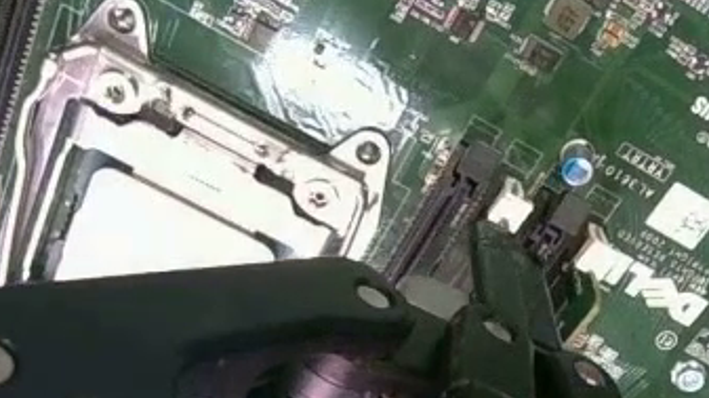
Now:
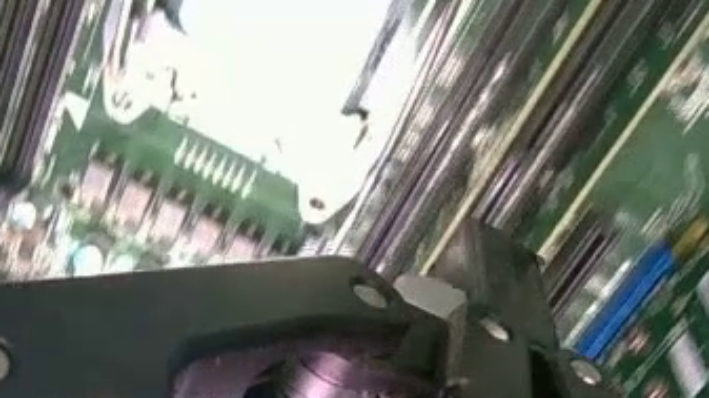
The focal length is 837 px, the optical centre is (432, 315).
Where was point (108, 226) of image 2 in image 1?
out of view
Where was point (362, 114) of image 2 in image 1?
hidden
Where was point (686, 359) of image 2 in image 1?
out of view
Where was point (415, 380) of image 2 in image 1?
on the gripper
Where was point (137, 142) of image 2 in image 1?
hidden
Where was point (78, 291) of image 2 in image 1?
on the gripper
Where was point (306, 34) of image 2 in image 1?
hidden
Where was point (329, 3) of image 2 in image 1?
hidden
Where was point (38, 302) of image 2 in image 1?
on the gripper
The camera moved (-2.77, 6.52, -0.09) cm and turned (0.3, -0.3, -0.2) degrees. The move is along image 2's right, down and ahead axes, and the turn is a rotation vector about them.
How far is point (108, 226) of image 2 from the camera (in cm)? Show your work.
Same point in image 1: out of view, so can't triangulate
Depth by eye ~ 23.2 cm
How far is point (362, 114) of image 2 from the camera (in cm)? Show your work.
Same point in image 1: hidden, so can't triangulate
Depth by eye ~ 20.7 cm
